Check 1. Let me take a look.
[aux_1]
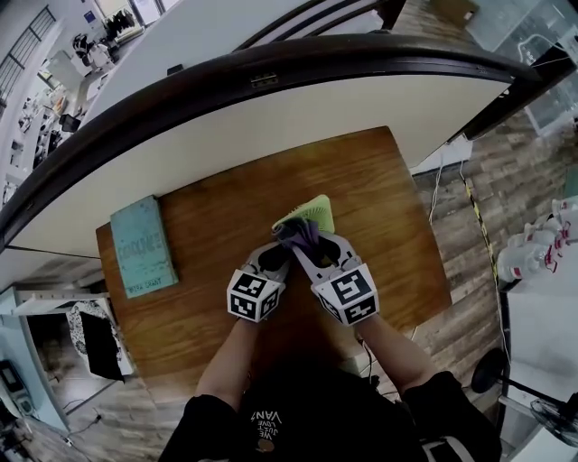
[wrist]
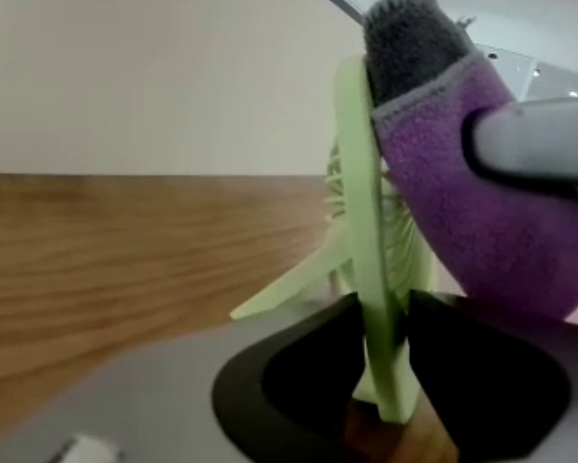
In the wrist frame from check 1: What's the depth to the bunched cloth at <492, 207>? 2.6 in
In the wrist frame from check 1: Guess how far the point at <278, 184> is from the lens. 14.1 in
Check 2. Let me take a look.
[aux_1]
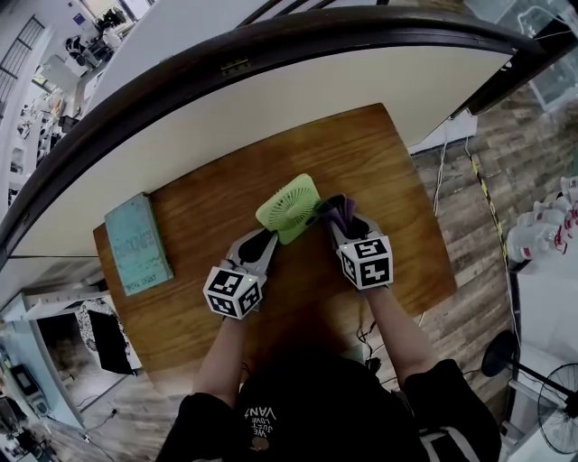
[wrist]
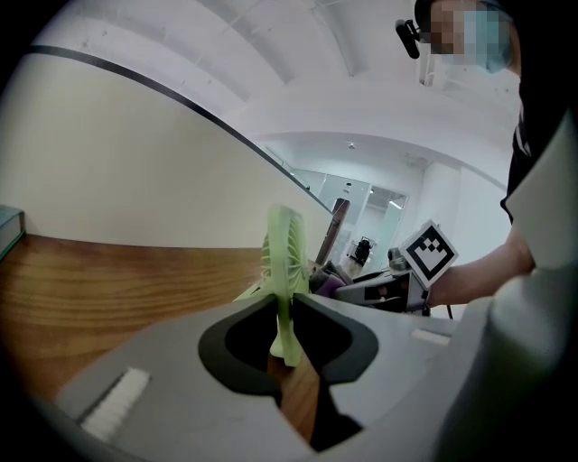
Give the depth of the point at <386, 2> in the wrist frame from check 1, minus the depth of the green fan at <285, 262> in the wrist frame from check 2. -1.7 in
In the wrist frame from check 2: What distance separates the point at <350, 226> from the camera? 142.1 in
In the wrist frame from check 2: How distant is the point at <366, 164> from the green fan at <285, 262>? 153.7 in
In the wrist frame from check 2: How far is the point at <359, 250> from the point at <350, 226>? 33.3 in
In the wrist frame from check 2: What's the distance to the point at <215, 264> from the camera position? 9.6 in
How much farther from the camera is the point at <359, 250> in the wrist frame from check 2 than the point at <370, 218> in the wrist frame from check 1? 146.2 in
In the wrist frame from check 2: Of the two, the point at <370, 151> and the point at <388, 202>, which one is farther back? The point at <388, 202>
